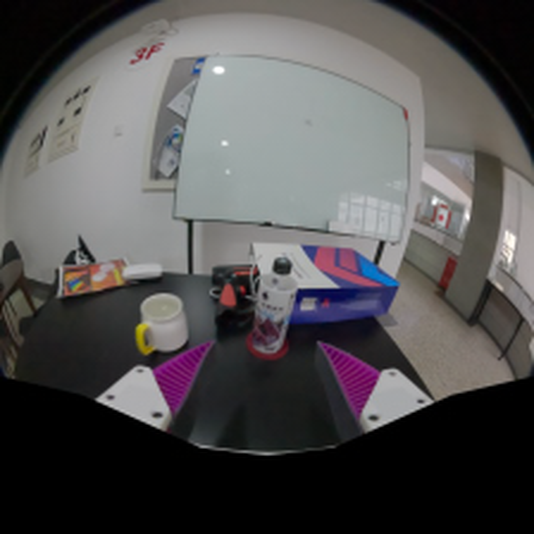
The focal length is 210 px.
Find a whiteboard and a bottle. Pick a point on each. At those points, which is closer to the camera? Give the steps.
Whiteboard: at (272, 141), depth ≈ 78.5 cm
Bottle: at (275, 296), depth ≈ 32.7 cm
Compare the depths: 32.7 < 78.5
Answer: bottle
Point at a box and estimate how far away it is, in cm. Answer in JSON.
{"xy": [334, 284], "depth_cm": 49.5}
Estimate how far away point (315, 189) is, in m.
0.884
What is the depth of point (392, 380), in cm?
8.4
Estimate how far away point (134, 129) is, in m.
0.923
